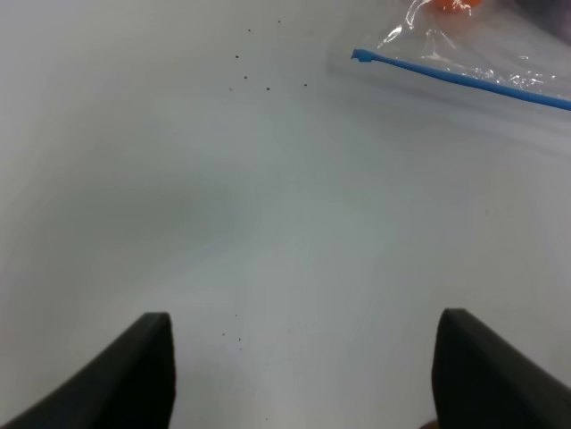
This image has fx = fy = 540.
Quick one: gripper-relative move to the blue strip at x=363, y=55, all three components? Answer in a sentence.

The arm brings its fingertips to the blue strip at x=363, y=55 by translating the gripper 6.6 cm to the right, 1.7 cm up and 41.2 cm forward.

